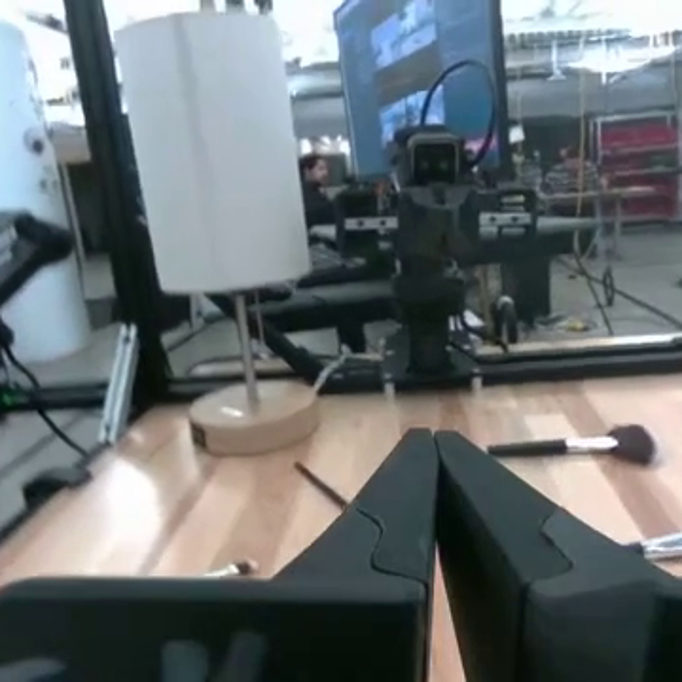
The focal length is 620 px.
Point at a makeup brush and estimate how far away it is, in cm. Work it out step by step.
Position in the image: (626, 444)
Endpoints: (504, 445), (654, 445)
Size in pixels = 654 − 504 = 150 px
Real size ≈ 13.1 cm
Depth = focal length × real size / size in pixels = 620 × 13.1 / 150 = 54.1 cm
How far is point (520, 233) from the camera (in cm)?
57.6
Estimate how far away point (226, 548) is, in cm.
46.4
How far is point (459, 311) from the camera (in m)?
0.753
